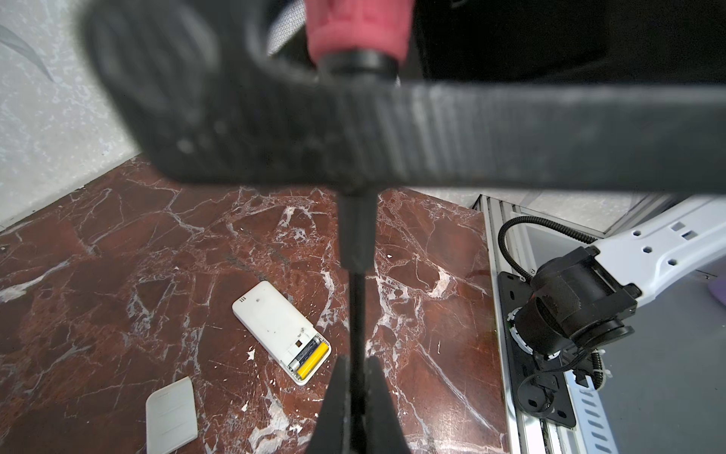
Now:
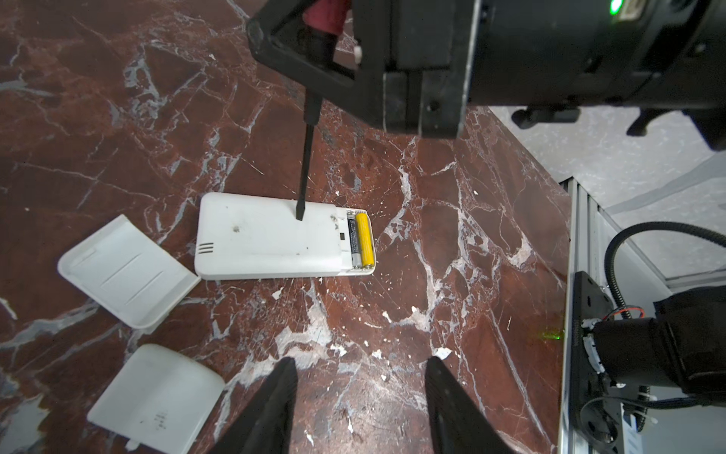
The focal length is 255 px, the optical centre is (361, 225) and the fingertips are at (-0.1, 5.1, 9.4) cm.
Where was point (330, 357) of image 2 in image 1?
[290, 436]
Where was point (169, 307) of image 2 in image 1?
[178, 446]
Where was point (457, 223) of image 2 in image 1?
[377, 288]
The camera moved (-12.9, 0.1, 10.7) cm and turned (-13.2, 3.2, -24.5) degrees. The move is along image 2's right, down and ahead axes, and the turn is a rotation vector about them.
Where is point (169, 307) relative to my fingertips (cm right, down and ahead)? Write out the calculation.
Match in image 1: (178, 446)
Lens distortion: small
With the camera's turn undone = (178, 446) rotated by (13.2, -3.2, 24.5) degrees = (121, 282)
Disparity in x = 121 - 169 = -48 px
Pixels from centre = 121 - 361 = -240 px
Depth = (focal length × move right - pixels from centre × move ahead) / disparity = (255 × (-12.9) - (-240) × 10.7) / (-48) = (-3289.5 - (-2568)) / (-48) = -721.5 / (-48) = 15.0 cm
Right of the camera ≈ -11.3 cm
Down from the camera ≈ 4.5 cm
Offset = (right, down, depth) - fingertips = (-11.3, 4.5, 15.0) - (-0.1, 5.1, 9.4) = (-11.2, -0.6, 5.6) cm
Between the fingers? no
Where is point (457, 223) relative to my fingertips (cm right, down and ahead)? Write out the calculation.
Match in image 1: (377, 288)
Lens distortion: small
With the camera's turn undone = (377, 288) rotated by (13.2, -3.2, 24.5) degrees = (348, 228)
Disparity in x = 348 - 457 = -109 px
Pixels from centre = 348 - 361 = -13 px
Depth = (focal length × move right - pixels from centre × move ahead) / disparity = (255 × (-12.9) - (-13) × 10.7) / (-109) = (-3289.5 - (-139.1)) / (-109) = -3150.4 / (-109) = 28.9 cm
Right of the camera = (x - centre x) × depth / focal length = (457 - 361) × 28.9 / 255 = 10.9 cm
Down from the camera = (y - centre y) × depth / focal length = (223 - 225) × 28.9 / 255 = -0.2 cm
Offset = (right, down, depth) - fingertips = (10.9, -0.2, 28.9) - (-0.1, 5.1, 9.4) = (11.0, -5.3, 19.5) cm
Between the fingers? no
